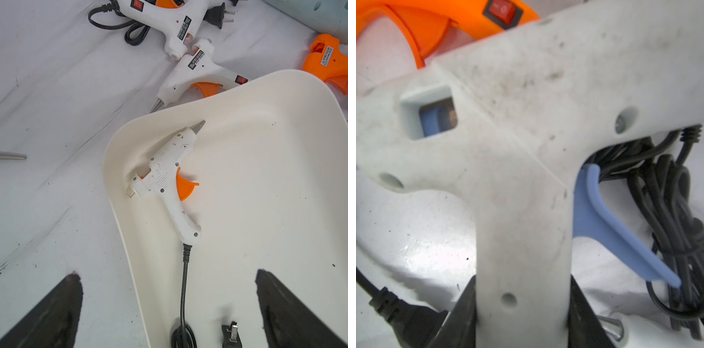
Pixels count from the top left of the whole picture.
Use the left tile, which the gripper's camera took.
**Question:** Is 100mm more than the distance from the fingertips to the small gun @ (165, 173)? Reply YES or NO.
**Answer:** NO

